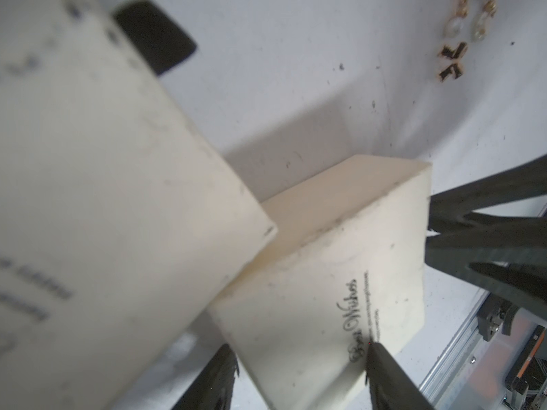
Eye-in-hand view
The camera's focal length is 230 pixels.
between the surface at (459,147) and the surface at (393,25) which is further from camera the surface at (459,147)
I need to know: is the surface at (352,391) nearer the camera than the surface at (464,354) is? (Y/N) Y
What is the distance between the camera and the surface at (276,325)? 0.066 metres
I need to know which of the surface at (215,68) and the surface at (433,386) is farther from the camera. the surface at (433,386)
